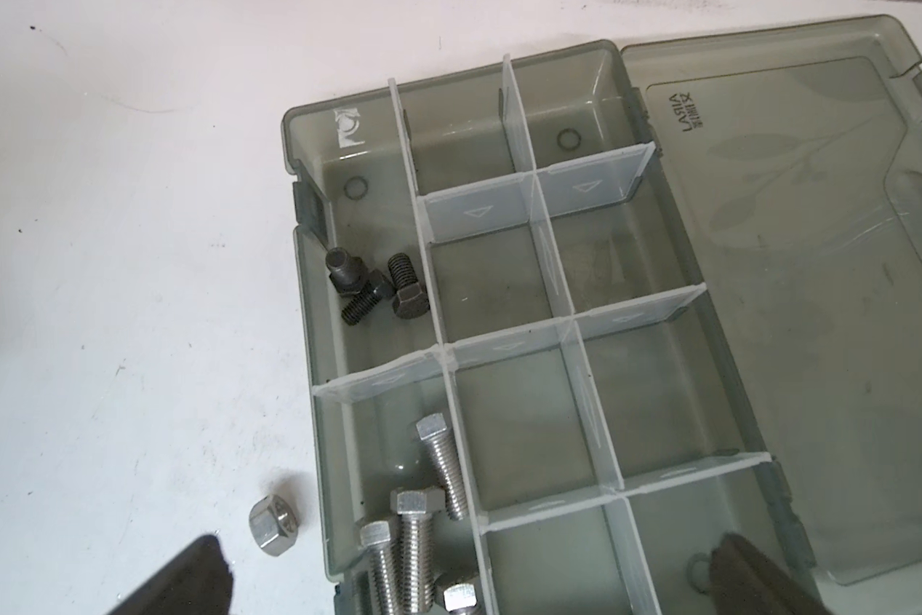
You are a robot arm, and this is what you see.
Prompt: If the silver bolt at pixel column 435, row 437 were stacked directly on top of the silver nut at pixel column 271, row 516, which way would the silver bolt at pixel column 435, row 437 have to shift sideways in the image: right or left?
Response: left

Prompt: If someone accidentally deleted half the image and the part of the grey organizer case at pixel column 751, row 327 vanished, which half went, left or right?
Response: right

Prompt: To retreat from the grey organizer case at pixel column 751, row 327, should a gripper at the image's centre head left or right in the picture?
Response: left

